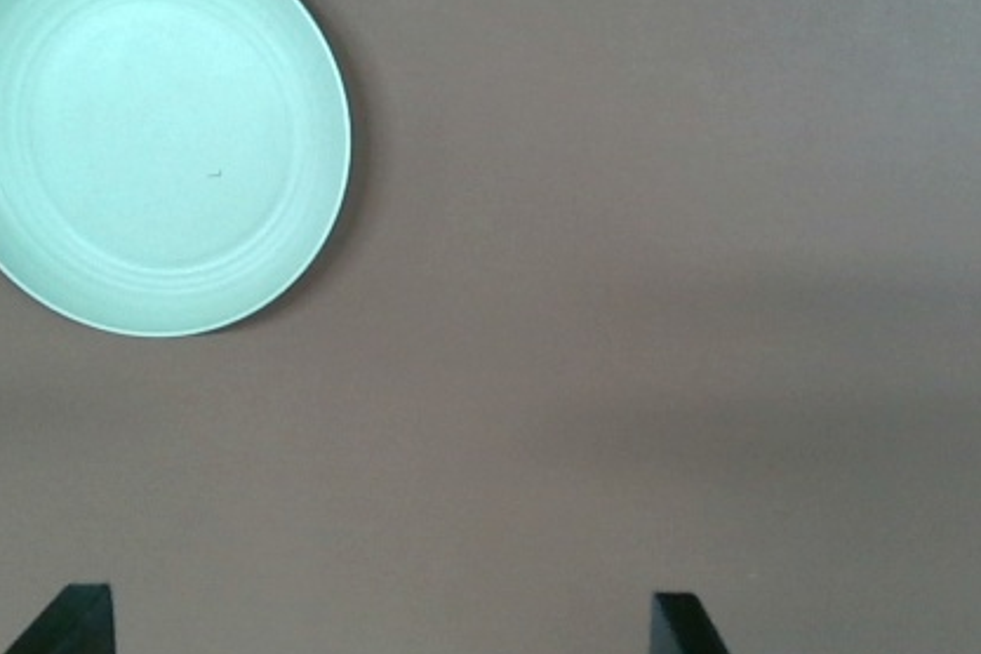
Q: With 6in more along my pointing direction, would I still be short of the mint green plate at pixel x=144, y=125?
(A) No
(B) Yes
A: B
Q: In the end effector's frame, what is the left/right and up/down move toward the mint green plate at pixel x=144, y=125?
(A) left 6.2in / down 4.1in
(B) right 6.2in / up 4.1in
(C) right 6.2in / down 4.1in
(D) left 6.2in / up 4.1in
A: D
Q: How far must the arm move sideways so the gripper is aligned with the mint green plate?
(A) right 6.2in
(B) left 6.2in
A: B
